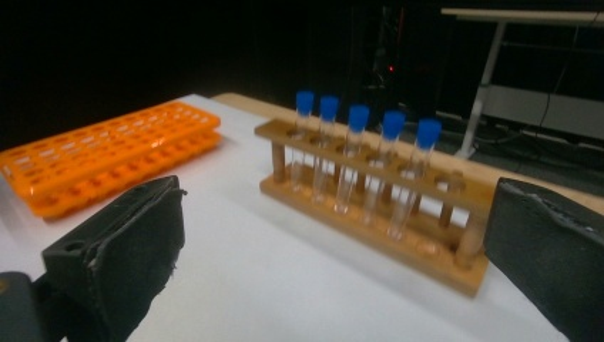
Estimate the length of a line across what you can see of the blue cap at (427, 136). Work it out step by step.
Real size ≈ 2.4 cm
Edge pixels: (426, 149), (431, 118)
Size in the image = √((431 - 426)² + (149 - 118)²) = 31 px
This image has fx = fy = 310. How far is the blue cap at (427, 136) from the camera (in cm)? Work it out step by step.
Distance from the camera = focal length · real size / size in the image = 310 · 2.4 / 31 = 24.0 cm
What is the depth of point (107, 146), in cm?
37.9
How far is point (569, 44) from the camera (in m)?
1.442
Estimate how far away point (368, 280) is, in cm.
26.3
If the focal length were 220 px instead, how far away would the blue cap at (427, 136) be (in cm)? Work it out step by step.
Distance from the camera = focal length · real size / size in the image = 220 · 2.4 / 31 = 17.0 cm
